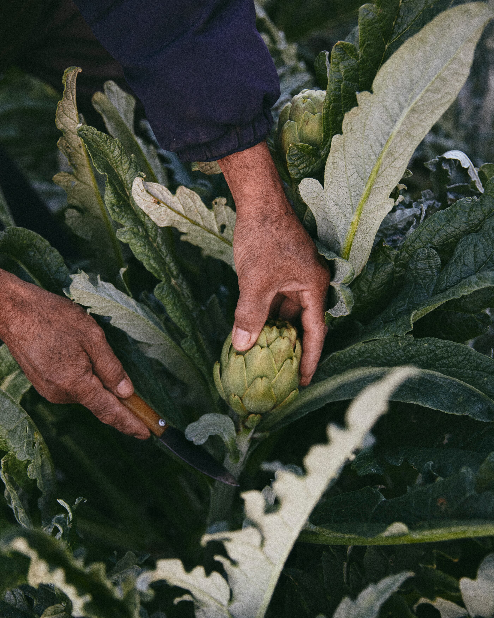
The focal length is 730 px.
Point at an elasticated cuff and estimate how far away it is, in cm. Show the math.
Location: (231, 141)
Opposite edges: (183, 160), (271, 122)
Size in the image = √((271 − 183)² + (160 − 122)²) = 96 px
Actual size ≈ 9.9 cm
Distance = focal length × actual size ÷ size in the image = 730 × 9.9 ÷ 96 = 75.3 cm
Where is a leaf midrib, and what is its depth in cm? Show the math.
Location: (380, 159)
Opposite edges: (341, 255), (469, 36)
Size in the image = √((469 − 341)² + (255 − 36)²) = 254 px
Actual size ≈ 26.3 cm
Distance = focal length × actual size ÷ size in the image = 730 × 26.3 ÷ 254 = 75.6 cm
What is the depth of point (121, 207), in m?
0.797
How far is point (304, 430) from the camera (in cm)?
92.0
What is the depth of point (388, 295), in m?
0.831
